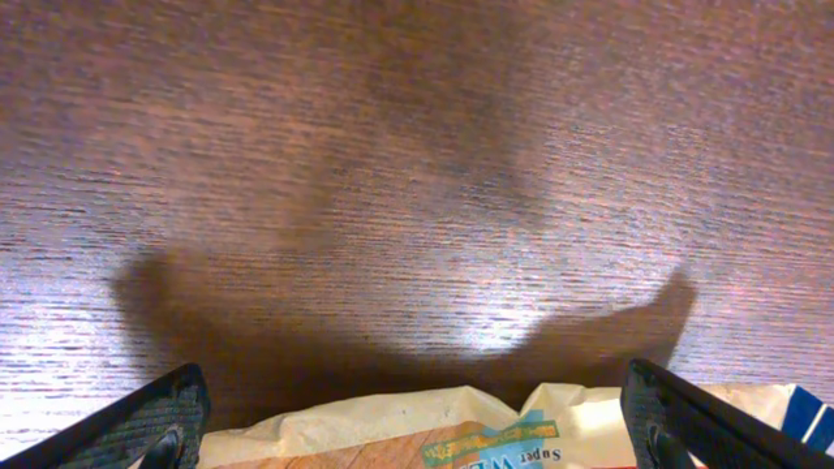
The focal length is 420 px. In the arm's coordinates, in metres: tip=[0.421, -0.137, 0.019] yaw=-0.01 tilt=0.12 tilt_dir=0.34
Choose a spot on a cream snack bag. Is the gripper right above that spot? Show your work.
Cream snack bag: pixel (430, 437)
Where the gripper would land: (405, 316)
Error right in the picture: about 0.005 m
Error up in the picture: about -0.029 m
Picture right, in the arm's axes = (cos(yaw), sin(yaw)) = (cos(-0.01), sin(-0.01)) = (1.000, -0.010)
Picture up, in the arm's axes = (-sin(yaw), cos(yaw)) = (0.010, 1.000)
Move = error right * picture right + error up * picture up = 0.005 * (1.000, -0.010) + (-0.029) * (0.010, 1.000) = (0.005, -0.029) m
New position = tip + move = (0.421, -0.137) + (0.005, -0.029) = (0.426, -0.166) m
Distance to move = sqrt(0.005^2 + (-0.029)^2) = 0.029 m
Lined up (within 0.02 m)? 0.029 >= 0.02, so no
